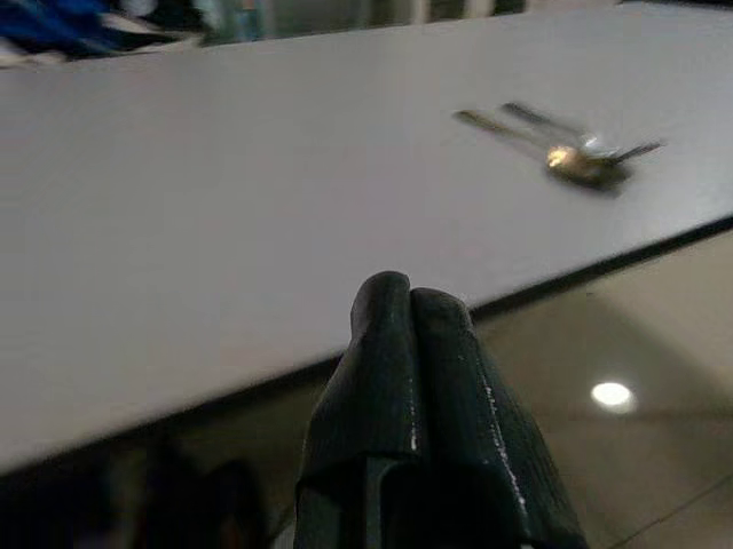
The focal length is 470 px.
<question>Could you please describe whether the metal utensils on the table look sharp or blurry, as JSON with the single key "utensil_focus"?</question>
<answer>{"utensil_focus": "blurry"}</answer>
<question>Estimate the real-world distance between point (x=91, y=22) and point (x=519, y=205).</question>
<answer>Best guess: 88.7 centimetres.</answer>
<question>Which one is more in the foreground, point (x=469, y=268) or point (x=519, y=205)?</question>
<answer>Point (x=469, y=268) is nearer the lens.</answer>
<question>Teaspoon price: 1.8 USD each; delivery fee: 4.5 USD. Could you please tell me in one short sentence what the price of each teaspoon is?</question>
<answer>Each teaspoon costs 1.8 USD.</answer>
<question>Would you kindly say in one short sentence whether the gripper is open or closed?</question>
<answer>The gripper is closed.</answer>
<question>What's the range from the camera to the spoon near (x=569, y=160)?</question>
<answer>Roughly 33.1 centimetres from the viewpoint.</answer>
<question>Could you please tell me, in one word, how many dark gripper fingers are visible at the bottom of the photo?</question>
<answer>Two</answer>
